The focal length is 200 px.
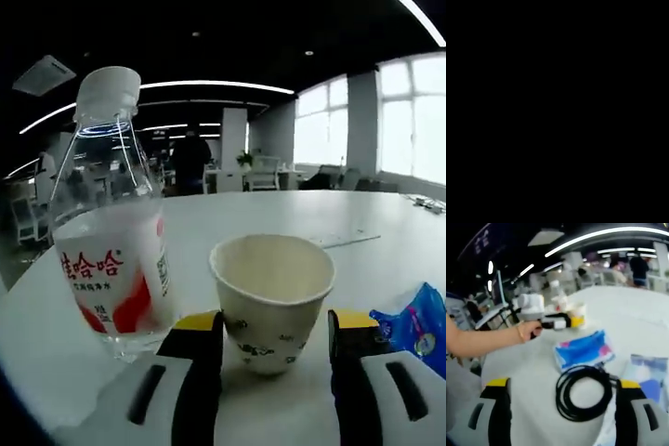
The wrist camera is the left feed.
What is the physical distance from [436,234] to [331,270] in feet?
1.680

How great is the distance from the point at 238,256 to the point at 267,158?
3102 mm

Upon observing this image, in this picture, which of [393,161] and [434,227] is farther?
[393,161]

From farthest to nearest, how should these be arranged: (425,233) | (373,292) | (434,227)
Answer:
(434,227) > (425,233) > (373,292)

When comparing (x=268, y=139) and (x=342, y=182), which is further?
(x=268, y=139)

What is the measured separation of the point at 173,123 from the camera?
5361mm

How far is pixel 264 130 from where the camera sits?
549.1 cm

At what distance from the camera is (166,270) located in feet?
0.285

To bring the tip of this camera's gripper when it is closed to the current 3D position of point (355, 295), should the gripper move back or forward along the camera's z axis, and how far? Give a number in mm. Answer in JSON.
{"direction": "forward", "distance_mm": 45}

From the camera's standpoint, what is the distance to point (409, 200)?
2.421 feet

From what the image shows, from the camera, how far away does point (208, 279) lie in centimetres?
22.8

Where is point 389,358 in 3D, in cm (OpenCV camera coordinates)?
(5.6, 5.1, 3.9)

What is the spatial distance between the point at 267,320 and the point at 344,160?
11.171ft

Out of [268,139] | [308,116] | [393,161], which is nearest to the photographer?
[393,161]

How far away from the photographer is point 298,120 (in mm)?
3844

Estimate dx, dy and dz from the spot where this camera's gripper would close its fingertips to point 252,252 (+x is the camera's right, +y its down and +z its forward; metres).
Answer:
(-0.007, -0.035, 0.007)

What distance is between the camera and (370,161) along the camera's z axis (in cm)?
212.1

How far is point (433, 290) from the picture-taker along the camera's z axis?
7.7 centimetres

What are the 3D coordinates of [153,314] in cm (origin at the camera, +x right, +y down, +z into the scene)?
(-3.2, 3.9, 7.6)

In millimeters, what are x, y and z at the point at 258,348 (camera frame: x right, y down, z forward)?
(15, 66, 87)

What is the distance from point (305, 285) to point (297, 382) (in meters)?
0.069

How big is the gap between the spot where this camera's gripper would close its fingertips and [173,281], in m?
0.140

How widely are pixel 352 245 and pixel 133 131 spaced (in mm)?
342

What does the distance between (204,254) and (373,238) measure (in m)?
0.320

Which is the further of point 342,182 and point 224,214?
point 342,182

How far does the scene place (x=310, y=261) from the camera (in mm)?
109

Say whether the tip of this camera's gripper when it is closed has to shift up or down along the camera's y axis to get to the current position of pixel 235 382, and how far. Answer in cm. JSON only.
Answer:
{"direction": "down", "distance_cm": 5.0}
